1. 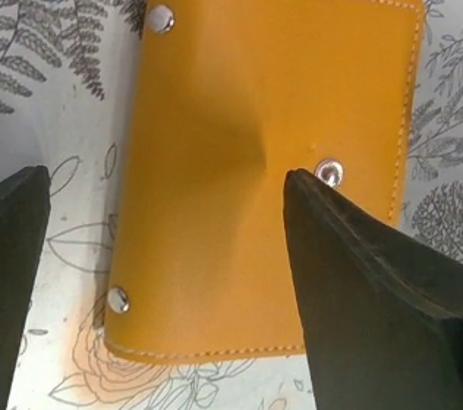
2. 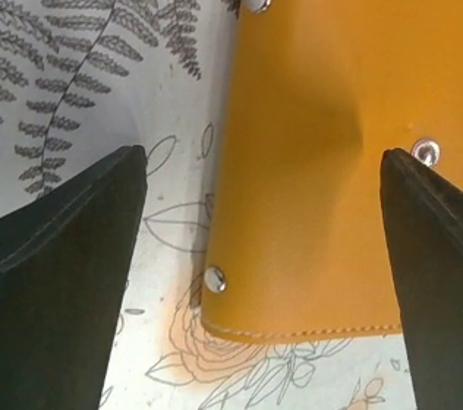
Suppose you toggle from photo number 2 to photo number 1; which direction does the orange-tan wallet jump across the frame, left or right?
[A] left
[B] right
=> A
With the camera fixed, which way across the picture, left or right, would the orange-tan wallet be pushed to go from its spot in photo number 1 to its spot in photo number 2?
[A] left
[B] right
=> B
